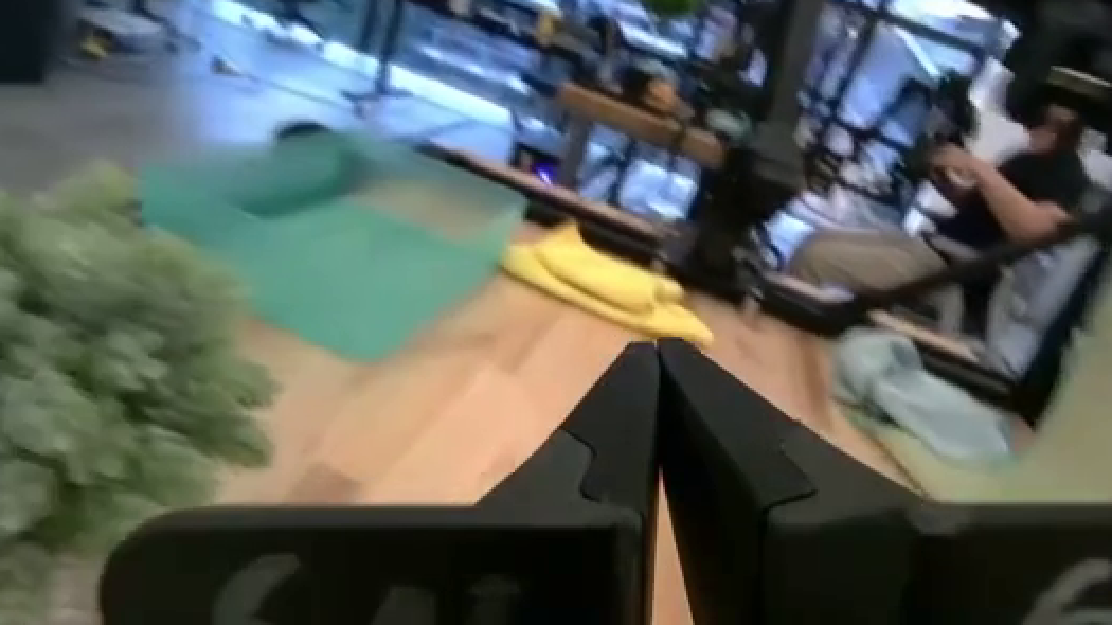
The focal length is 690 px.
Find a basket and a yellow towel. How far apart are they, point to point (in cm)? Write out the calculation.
Basket: pixel (359, 231), depth ≈ 55.8 cm
Yellow towel: pixel (608, 287), depth ≈ 58.6 cm
Difference across the image ≈ 20.9 cm
Depth difference = 58.6 - 55.8 = 2.8 cm
Total distance = √(difference across the image² + depth difference²) = √(20.9² + 2.8²) = 21.1 cm
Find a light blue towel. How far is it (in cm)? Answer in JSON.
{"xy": [886, 384], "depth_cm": 55.9}
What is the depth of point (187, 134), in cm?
258.2
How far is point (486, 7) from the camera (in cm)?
332.1
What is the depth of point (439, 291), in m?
0.471
